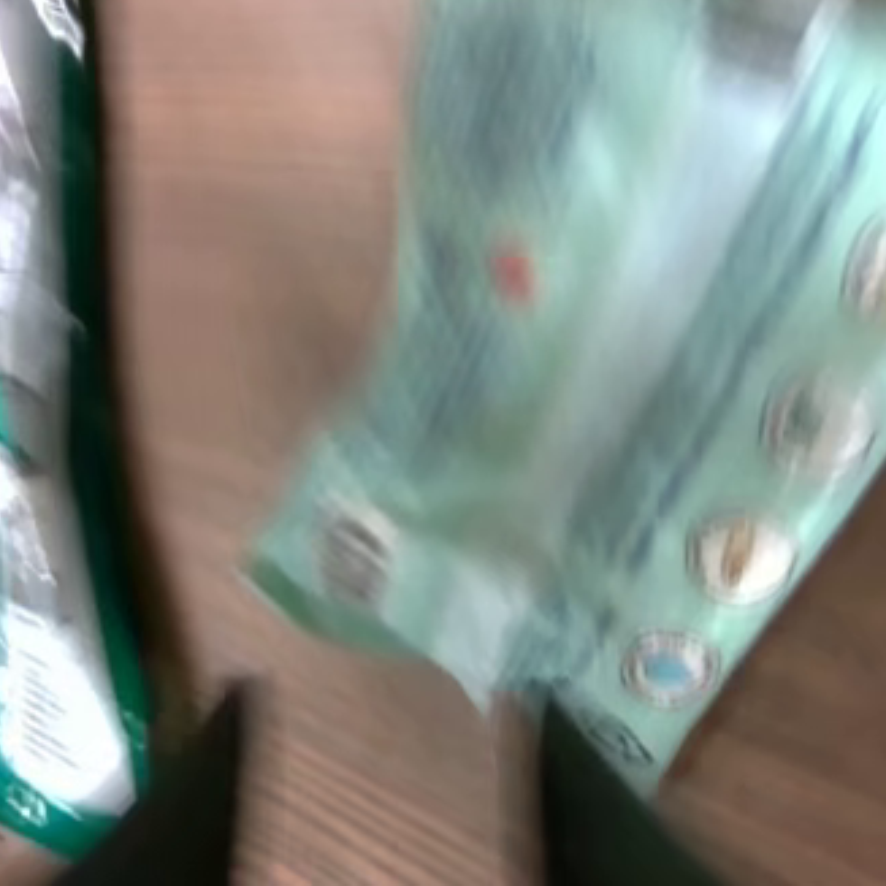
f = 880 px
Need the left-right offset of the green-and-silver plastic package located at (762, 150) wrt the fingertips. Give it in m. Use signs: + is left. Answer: -0.049
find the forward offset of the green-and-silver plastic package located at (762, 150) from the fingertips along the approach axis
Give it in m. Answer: 0.046
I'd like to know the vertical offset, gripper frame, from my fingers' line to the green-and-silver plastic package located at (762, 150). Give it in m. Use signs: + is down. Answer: -0.053
